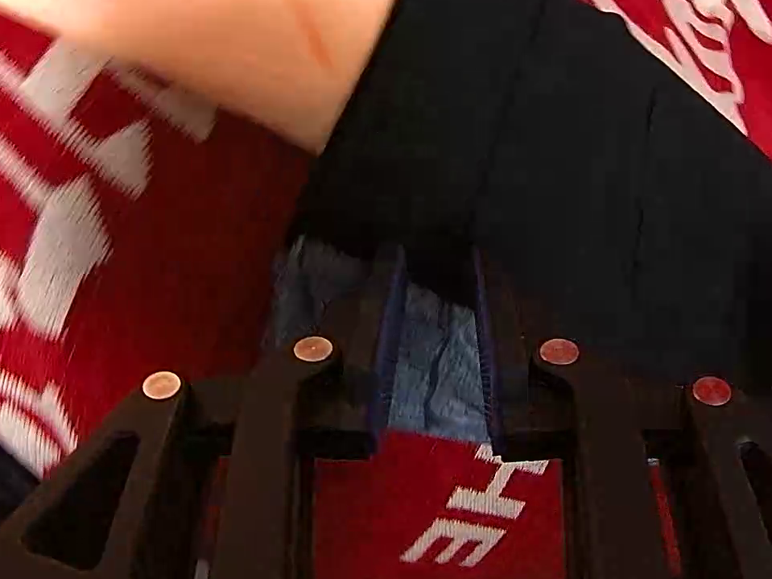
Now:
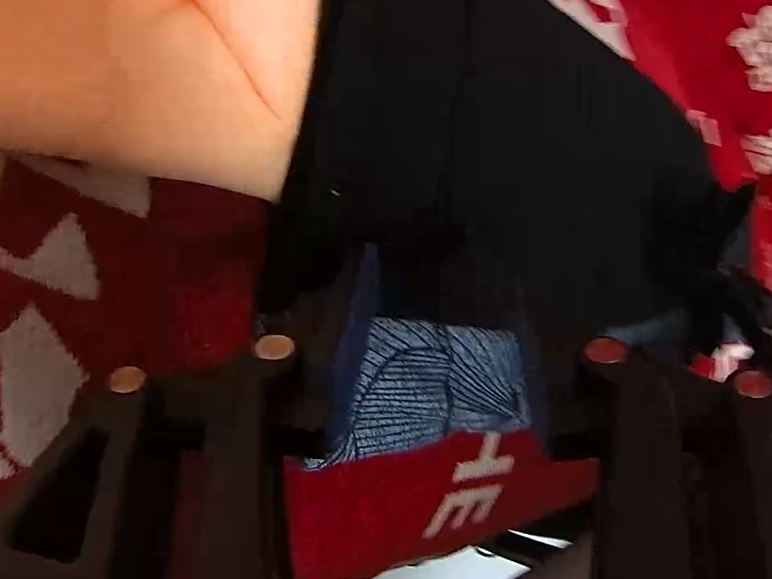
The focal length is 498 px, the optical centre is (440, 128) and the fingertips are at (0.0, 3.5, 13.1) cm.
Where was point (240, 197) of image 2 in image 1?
[287, 145]
